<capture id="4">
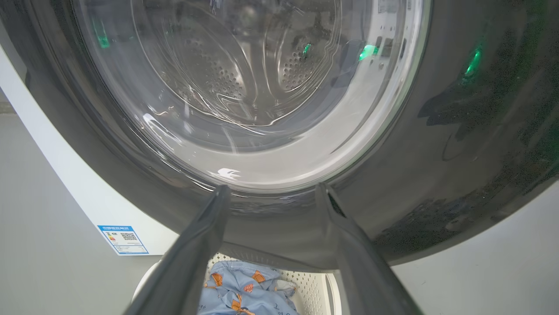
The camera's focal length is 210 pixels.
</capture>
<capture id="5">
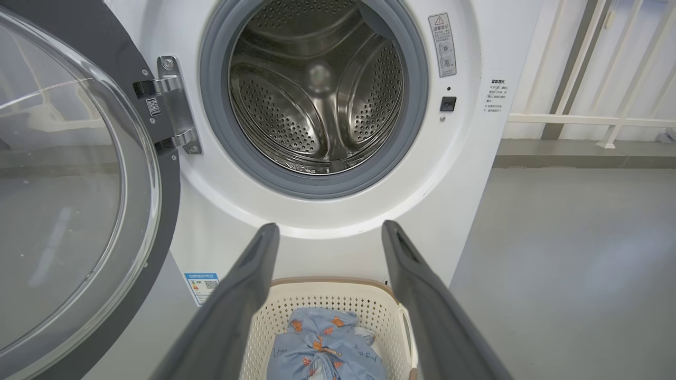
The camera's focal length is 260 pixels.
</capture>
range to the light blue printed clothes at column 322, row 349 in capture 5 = 17.6 in
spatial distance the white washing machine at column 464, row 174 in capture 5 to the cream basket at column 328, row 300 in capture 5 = 13.9 in
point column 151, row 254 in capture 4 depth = 18.5 in
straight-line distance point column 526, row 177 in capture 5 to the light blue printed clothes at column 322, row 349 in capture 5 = 48.3 in
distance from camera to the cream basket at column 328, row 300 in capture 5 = 20.9 in
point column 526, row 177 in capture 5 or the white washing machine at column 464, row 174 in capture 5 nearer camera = the white washing machine at column 464, row 174 in capture 5
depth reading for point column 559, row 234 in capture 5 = 33.0 in
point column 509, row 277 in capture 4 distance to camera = 19.7 in
